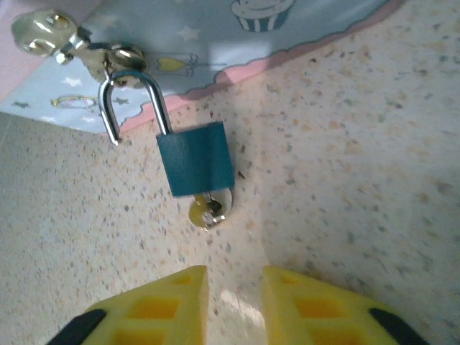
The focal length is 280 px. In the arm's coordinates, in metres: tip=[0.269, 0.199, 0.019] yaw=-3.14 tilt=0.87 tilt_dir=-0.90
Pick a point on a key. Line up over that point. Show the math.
Key: pixel (208, 210)
Where the gripper would land: (253, 275)
Error right in the image ≈ -0.016 m
Error up in the image ≈ 0.024 m
Image right, in the arm's axes = (cos(yaw), sin(yaw)) = (cos(-3.14), sin(-3.14)) = (-1.000, -0.002)
Image up, in the arm's axes = (-sin(yaw), cos(yaw)) = (0.002, -1.000)
Move = error right × image right + error up × image up = -0.016 × (-1.000, -0.002) + 0.024 × (0.002, -1.000) = (0.016, -0.024) m
Goal = tip + move = (0.269, 0.199) + (0.016, -0.024) = (0.285, 0.175) m
Length of the move = √(0.016² + (-0.024)²) = 0.029 m
Lined up already (within 0.02 m)? 0.029 ≥ 0.02, so no
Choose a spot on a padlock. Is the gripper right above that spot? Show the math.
Padlock: pixel (195, 158)
Where the gripper would land: (253, 275)
Error right in the image ≈ -0.008 m
Error up in the image ≈ 0.041 m
Image right, in the arm's axes = (cos(yaw), sin(yaw)) = (cos(-3.14), sin(-3.14)) = (-1.000, -0.002)
Image up, in the arm's axes = (-sin(yaw), cos(yaw)) = (0.002, -1.000)
Move = error right × image right + error up × image up = -0.008 × (-1.000, -0.002) + 0.041 × (0.002, -1.000) = (0.008, -0.041) m
Goal = tip + move = (0.269, 0.199) + (0.008, -0.041) = (0.277, 0.158) m
Length of the move = √(0.008² + (-0.041)²) = 0.042 m
Lined up (within 0.02 m)? 0.042 ≥ 0.02, so no
